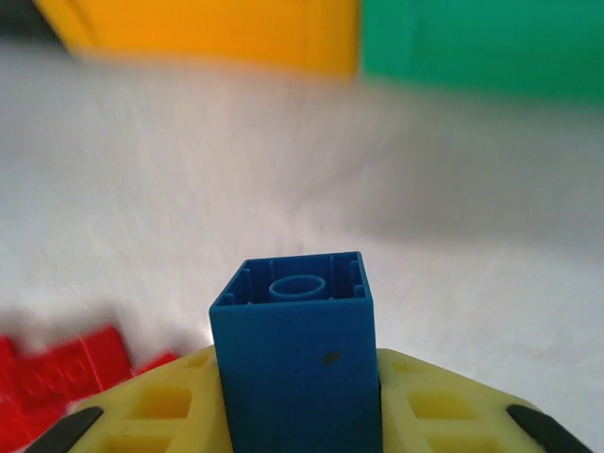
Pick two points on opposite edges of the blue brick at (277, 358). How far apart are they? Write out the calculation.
Actual size ≈ 2.9 cm
Edges: (218, 363), (375, 351)
Size in pixels = √((375 - 218)² + (363 - 351)²) = 157 px
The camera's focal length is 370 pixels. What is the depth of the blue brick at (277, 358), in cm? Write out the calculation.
Depth = focal length × actual size / size in pixels = 370 × 2.9 / 157 = 6.8 cm
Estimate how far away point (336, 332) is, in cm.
6.4
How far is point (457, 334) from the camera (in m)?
0.15
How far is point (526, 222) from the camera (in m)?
0.14
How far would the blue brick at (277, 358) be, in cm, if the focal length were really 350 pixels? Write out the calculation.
Depth = focal length × actual size / size in pixels = 350 × 2.9 / 157 = 6.5 cm
